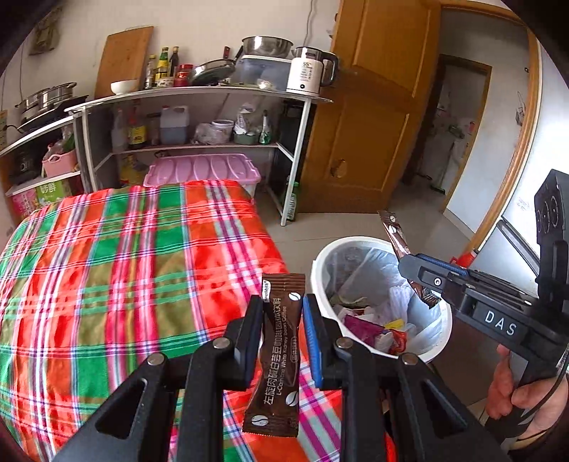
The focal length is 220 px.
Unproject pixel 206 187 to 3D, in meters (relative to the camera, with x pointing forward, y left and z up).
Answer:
(0.407, 0.148, 0.113)

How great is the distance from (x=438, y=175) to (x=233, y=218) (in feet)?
11.900

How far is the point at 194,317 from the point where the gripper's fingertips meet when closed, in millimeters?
126

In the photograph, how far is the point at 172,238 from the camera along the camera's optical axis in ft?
0.951

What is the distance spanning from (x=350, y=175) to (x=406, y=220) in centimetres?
74.2

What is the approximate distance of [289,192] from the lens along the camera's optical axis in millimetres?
1099

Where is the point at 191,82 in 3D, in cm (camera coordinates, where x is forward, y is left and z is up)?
(68.8, 38.2, 69.0)

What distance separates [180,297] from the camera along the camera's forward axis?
8.75 inches

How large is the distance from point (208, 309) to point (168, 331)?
51 millimetres

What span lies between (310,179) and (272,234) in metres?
0.397

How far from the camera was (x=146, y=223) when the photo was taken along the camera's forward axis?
30.4 cm

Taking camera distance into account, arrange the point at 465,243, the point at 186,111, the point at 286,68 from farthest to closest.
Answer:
1. the point at 465,243
2. the point at 186,111
3. the point at 286,68

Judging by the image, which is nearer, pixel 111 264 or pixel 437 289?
pixel 437 289

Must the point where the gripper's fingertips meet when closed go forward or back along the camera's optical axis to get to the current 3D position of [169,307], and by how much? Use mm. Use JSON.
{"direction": "forward", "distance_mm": 79}

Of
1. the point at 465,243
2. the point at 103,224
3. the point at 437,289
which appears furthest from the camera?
the point at 465,243

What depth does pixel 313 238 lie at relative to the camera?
47.36 inches

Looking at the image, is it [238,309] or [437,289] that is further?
[238,309]

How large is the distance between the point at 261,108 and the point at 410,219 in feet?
4.809

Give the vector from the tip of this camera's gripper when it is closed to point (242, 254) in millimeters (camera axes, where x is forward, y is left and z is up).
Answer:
(161, 52, 21)

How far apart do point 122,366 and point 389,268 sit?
437mm

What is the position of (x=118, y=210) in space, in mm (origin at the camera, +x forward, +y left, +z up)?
(311, 294, 60)

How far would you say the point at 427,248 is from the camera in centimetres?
137.0

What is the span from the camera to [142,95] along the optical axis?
23.43 inches

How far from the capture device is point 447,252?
4.583 ft

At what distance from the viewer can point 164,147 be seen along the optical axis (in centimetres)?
95.5

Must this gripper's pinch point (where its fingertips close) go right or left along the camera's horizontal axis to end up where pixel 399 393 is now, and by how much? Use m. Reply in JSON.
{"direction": "right", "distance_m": 0.040}
